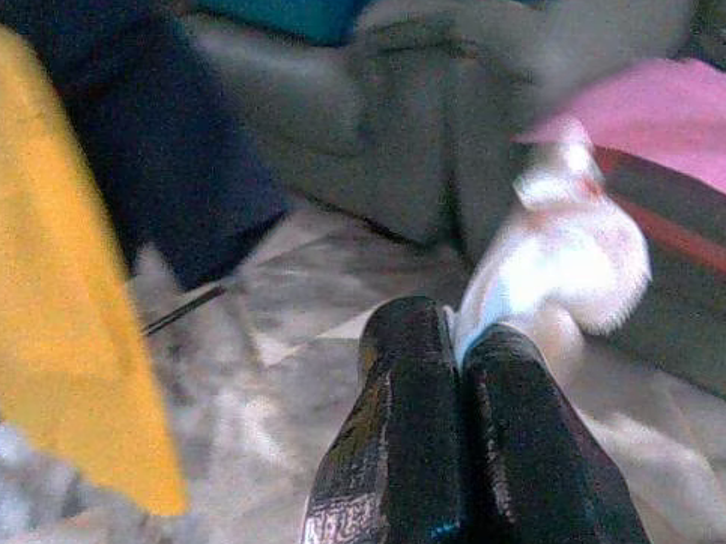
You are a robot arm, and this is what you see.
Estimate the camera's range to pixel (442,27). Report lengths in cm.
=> Maybe 101.7 cm.
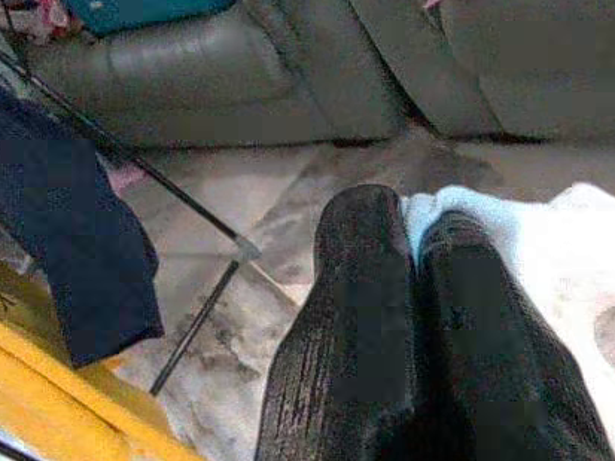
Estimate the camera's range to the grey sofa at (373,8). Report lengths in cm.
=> Maybe 105.6 cm.
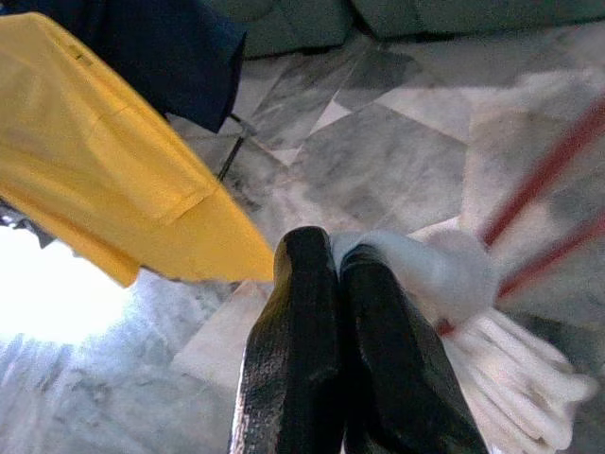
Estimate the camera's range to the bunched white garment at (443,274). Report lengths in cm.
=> Maybe 10.1 cm.
